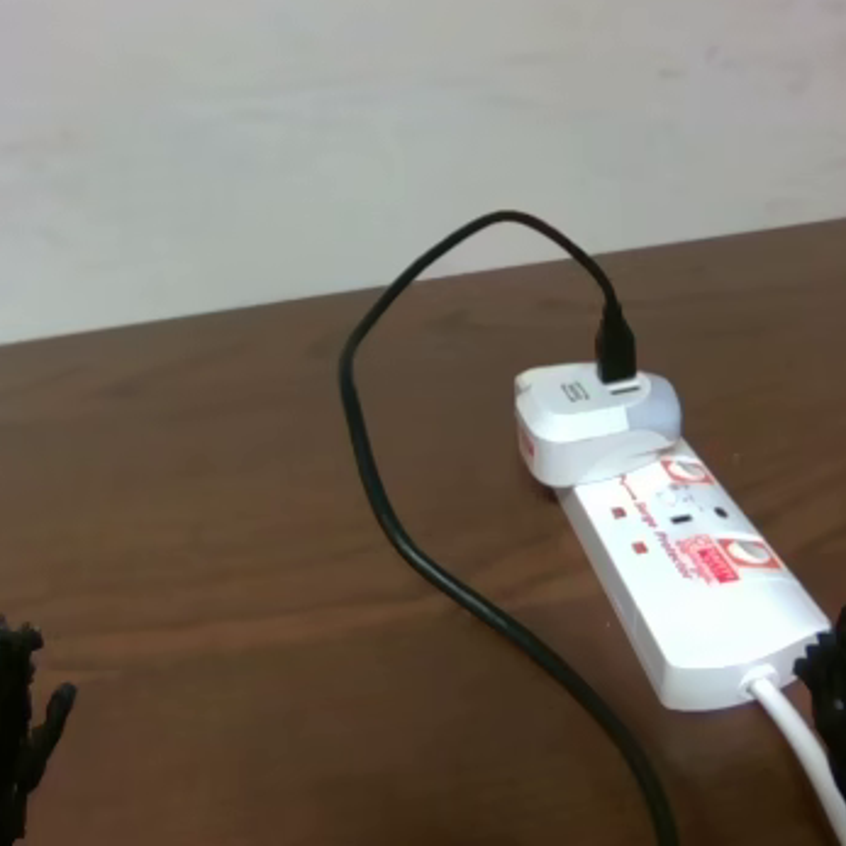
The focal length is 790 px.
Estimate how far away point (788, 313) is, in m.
0.51
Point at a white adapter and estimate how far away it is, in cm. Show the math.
Position in the image: (598, 427)
Opposite edges: (521, 430), (681, 414)
Size in pixels = sqrt((681 - 521)^2 + (430 - 414)^2) = 161 px
Real size: about 7.0 cm
Distance = focal length * real size / size in pixels = 790 * 7.0 / 161 = 34.3 cm
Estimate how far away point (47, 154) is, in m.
0.54
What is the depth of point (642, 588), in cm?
29.1
